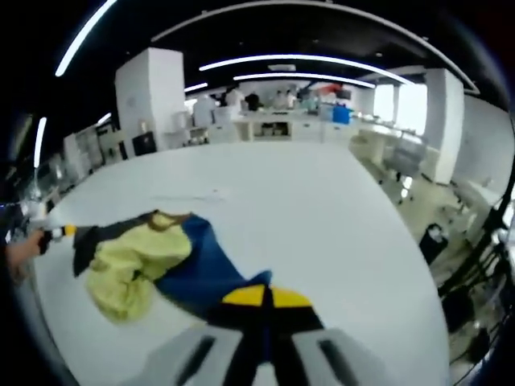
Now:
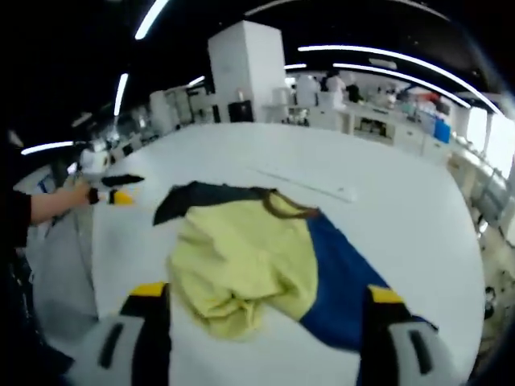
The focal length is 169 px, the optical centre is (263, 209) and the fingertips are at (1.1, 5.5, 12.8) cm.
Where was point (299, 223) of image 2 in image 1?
[176, 229]
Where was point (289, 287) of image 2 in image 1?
[166, 279]
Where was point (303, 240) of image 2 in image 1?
[178, 240]
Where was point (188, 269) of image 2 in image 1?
[98, 289]
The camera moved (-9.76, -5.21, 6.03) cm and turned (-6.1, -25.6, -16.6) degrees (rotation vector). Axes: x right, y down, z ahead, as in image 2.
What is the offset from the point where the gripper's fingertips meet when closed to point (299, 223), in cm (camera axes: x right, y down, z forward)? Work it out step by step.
Match in image 1: (176, 229)
Lens distortion: too large to triangulate
Depth by eye ≈ 30.8 cm
Right of the camera ≈ 6.7 cm
Down from the camera ≈ 2.8 cm
Offset = (right, down, depth) − fingertips = (6.7, 2.8, 30.8) − (1.1, 5.5, 12.8) = (5.6, -2.7, 18.0) cm
Between the fingers? no
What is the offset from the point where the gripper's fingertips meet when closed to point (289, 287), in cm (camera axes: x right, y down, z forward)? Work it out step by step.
Match in image 1: (166, 279)
Lens distortion: noticeable, but triangulation still works here
Without the rotation = (166, 279) rotated by (6.1, 25.6, 16.6) degrees = (241, 235)
Shift in y = 235 − 287 = -52 px
Pixels from centre = 235 − 209 = 26 px
Depth = (focal length × move down − pixels from centre × move ahead) / shift = (169 × (-5.21) − 26 × 6.03) / (-52) = (-880.49 − 156.78) / (-52) = -1037.27 / (-52) = 19.9 cm
Right of the camera ≈ 3.3 cm
Down from the camera ≈ 10.0 cm
Offset = (right, down, depth) − fingertips = (3.3, 10.0, 19.9) − (1.1, 5.5, 12.8) = (2.2, 4.5, 7.1) cm
Between the fingers? no
